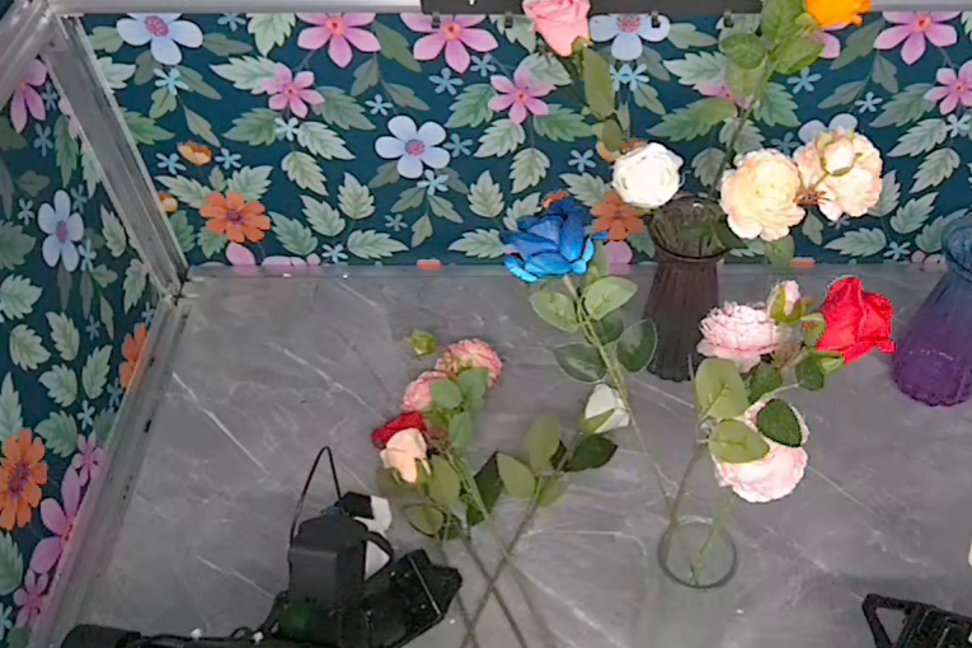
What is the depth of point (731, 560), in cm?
75.2
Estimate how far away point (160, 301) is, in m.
1.25
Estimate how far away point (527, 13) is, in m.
0.86
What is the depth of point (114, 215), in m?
1.14
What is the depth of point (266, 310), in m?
1.19
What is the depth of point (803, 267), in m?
1.25
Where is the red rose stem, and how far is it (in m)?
(857, 322), 0.595 m
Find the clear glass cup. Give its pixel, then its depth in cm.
(695, 567), 79.2 cm
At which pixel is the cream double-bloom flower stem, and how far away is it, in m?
(766, 192), 0.776 m
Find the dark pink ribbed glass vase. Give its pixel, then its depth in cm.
(684, 236), 93.0 cm
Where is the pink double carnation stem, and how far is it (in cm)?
(756, 441), 64.0 cm
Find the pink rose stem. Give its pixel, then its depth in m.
(559, 17), 0.845 m
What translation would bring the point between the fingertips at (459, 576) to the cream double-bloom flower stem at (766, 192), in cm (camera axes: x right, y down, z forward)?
27.6, -35.8, -16.3
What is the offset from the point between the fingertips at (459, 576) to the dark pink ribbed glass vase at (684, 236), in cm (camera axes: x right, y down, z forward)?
22.6, -34.1, -0.9
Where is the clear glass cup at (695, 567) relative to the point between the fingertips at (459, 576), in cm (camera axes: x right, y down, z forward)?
21.9, -4.2, -14.6
